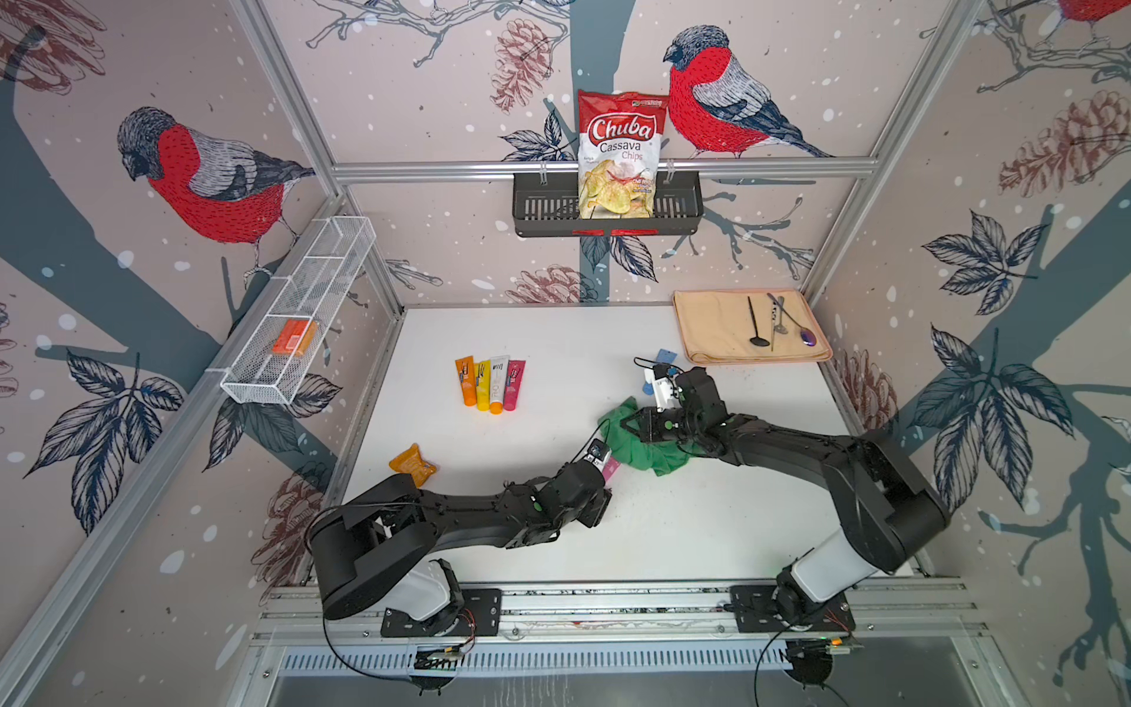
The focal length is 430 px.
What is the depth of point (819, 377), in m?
1.09
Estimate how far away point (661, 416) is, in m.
0.81
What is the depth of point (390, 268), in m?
1.19
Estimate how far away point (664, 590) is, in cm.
78.0
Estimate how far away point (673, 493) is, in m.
0.89
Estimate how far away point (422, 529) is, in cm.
44.9
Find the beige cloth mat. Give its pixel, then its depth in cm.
(719, 326), 117.8 cm
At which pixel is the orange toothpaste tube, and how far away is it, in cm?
(466, 366), 108.7 cm
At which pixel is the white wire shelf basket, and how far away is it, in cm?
(331, 251), 91.2 cm
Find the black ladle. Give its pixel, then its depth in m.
(756, 340), 1.151 m
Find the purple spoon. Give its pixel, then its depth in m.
(809, 338), 1.139 m
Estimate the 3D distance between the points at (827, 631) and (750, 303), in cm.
78.4
